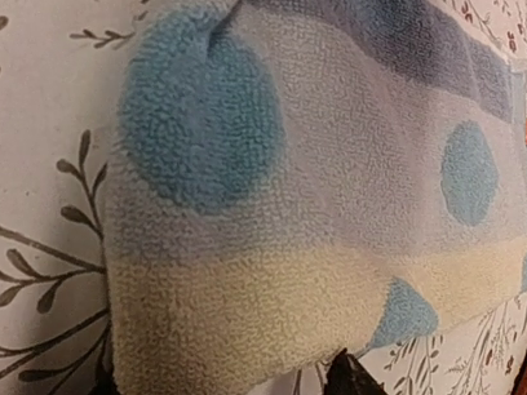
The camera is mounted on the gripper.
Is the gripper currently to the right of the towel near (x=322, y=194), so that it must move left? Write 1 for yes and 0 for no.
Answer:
0
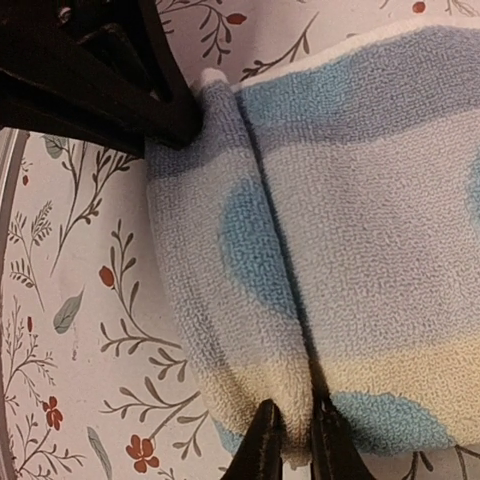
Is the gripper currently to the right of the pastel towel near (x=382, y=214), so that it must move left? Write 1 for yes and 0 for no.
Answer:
0
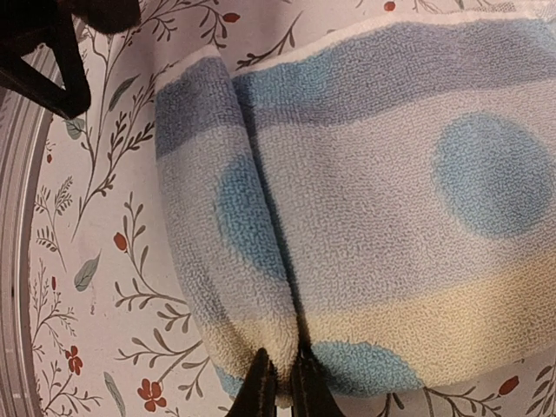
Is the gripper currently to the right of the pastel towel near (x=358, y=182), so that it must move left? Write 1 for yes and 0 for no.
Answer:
0
